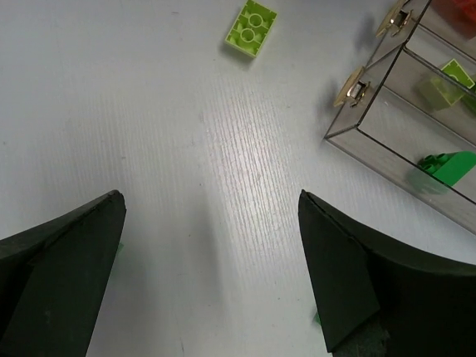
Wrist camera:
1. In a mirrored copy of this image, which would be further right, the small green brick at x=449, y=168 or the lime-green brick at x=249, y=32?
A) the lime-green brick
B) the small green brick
A
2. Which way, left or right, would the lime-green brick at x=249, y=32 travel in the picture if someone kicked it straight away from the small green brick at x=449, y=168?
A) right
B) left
B
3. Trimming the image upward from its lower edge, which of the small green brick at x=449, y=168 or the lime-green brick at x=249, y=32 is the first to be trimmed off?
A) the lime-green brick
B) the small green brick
B
